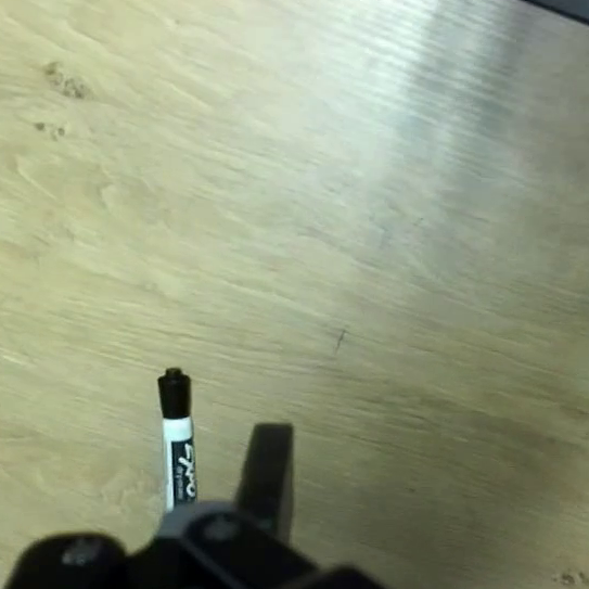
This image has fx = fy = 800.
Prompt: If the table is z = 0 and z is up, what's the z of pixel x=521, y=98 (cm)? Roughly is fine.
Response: Roughly 0 cm.

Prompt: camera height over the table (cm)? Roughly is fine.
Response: Roughly 45 cm.

